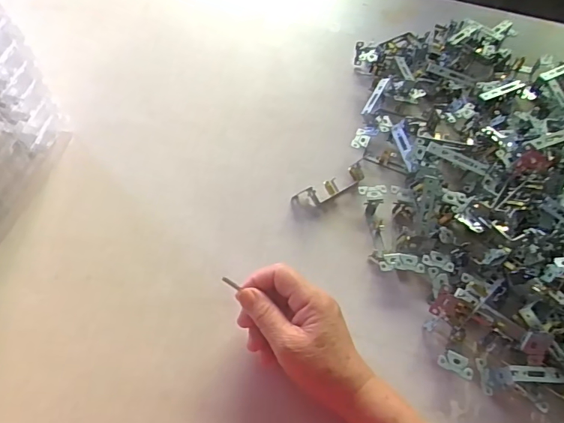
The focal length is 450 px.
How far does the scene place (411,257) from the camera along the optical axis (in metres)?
0.477

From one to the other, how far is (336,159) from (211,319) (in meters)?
0.243

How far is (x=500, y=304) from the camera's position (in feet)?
1.571

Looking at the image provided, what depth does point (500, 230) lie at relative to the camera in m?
0.458

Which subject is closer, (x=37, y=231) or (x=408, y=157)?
(x=37, y=231)

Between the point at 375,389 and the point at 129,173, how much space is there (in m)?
0.362

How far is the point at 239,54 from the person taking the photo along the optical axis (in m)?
0.651

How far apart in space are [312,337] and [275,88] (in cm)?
36.9

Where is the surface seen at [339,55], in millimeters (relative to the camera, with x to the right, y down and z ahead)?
(85, -231, 665)

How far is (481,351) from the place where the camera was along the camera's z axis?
0.447 meters

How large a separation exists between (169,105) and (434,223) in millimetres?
365

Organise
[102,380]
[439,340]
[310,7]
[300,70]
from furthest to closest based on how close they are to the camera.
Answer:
[310,7], [300,70], [439,340], [102,380]

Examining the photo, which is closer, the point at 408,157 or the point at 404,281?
the point at 404,281

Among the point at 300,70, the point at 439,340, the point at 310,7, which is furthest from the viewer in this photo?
the point at 310,7

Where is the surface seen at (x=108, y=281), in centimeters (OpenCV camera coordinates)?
(-17.8, 7.2, 46.0)

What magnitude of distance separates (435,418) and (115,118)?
49.7 centimetres

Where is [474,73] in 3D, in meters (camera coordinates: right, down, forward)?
(0.280, -0.200, 0.654)

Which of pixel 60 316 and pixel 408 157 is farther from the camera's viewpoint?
pixel 408 157

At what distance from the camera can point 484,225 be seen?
19.06 inches

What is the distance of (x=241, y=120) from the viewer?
0.584 metres

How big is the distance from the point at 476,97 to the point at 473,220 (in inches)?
8.70

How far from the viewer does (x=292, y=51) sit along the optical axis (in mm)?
663

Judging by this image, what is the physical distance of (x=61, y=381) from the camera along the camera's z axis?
1.334 ft
